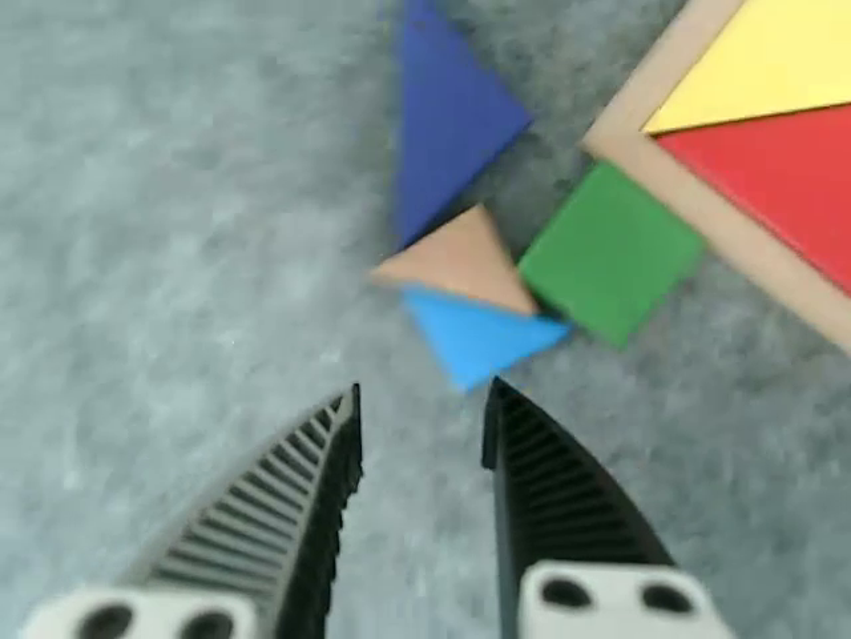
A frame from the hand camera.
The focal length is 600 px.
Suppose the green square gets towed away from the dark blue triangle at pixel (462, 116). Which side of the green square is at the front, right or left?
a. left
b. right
b
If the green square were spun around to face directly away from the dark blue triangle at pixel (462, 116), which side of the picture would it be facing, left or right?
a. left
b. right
b
